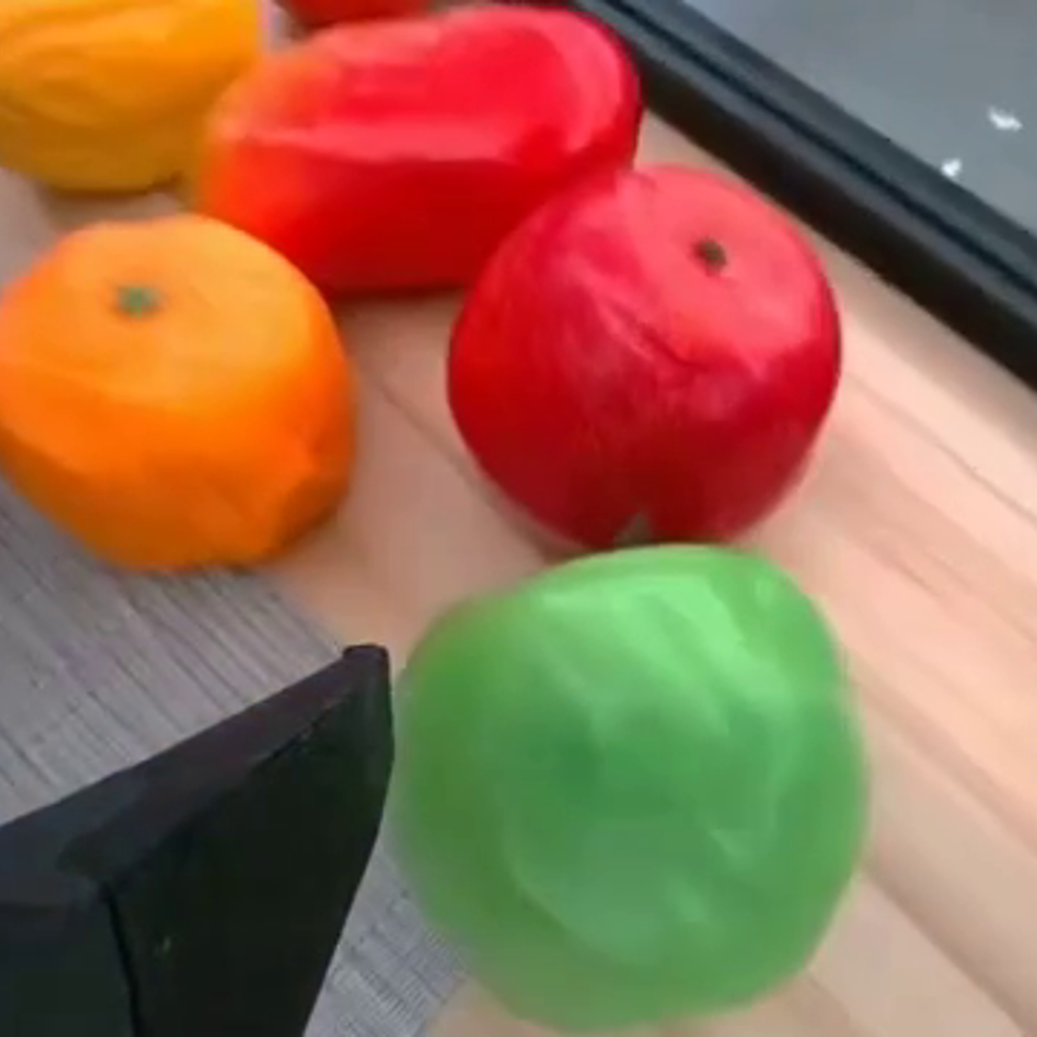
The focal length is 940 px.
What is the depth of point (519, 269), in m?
0.181
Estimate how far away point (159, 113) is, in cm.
24.8
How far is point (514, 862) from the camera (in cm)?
13.9
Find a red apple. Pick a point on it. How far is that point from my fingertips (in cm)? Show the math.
Where the fingertips would meet: at (746, 686), depth ~ 10.9 cm
Red apple: at (646, 344), depth ~ 17.4 cm
Forward = object depth - fingertip depth = 17.4 - 10.9 = 6.5 cm
Right of the fingertips ~ -1.2 cm
Down from the fingertips ~ -5.2 cm
Straight-line distance = sqrt(forward**2 + right**2 + down**2) = sqrt(6.5**2 + (-1.2)**2 + (-5.2)**2) = 8.4 cm
